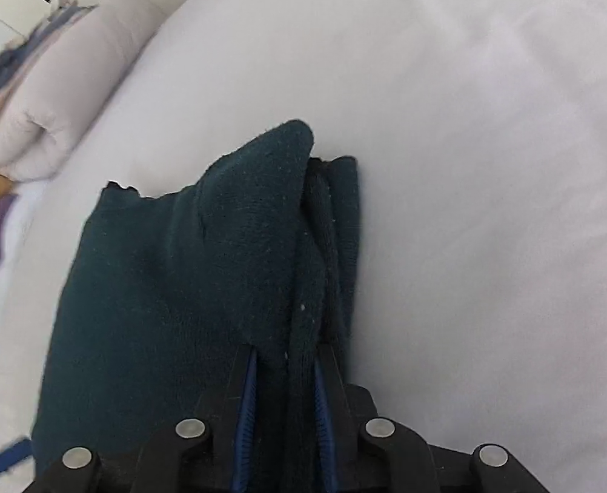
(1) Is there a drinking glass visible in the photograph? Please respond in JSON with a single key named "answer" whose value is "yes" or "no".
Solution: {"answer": "no"}
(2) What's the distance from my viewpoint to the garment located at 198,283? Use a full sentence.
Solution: The depth at the garment located at 198,283 is 0.147 meters.
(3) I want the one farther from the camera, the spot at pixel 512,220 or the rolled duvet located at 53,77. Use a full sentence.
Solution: For the spot at pixel 512,220 versus the rolled duvet located at 53,77, the deeper object is the rolled duvet located at 53,77.
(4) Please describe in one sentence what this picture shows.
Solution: The picture shows black gripper fingers with blue inner pads positioned around a folded dark green cloth lying on a white sheet, with a pale rolled or bunched fabric item in the upper left.
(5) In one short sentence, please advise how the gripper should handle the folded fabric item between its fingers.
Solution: Close the fingers gently around the folded layers and lift slowly so that the fabric does not unfold.
